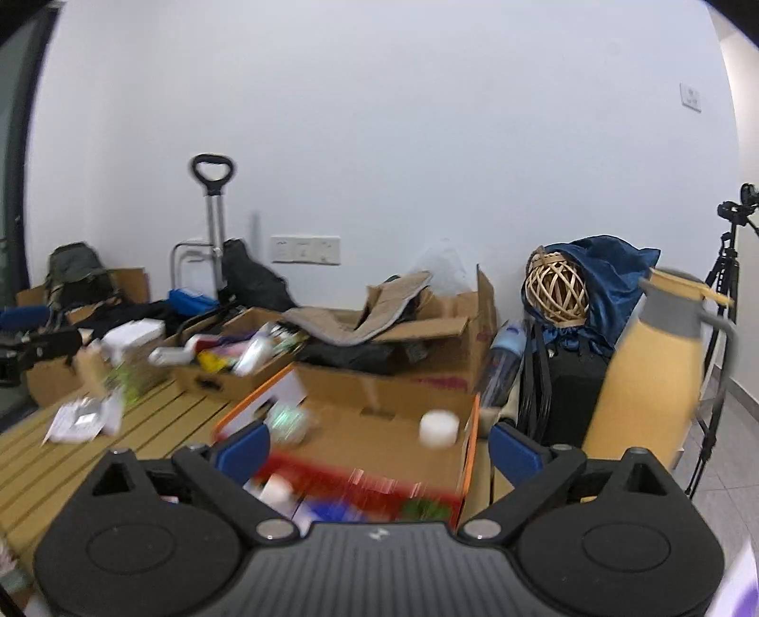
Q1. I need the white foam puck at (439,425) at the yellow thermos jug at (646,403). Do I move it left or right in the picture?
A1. right

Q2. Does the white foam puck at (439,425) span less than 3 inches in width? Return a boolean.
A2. true

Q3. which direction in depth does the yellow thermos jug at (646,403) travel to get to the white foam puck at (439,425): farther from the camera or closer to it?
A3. farther

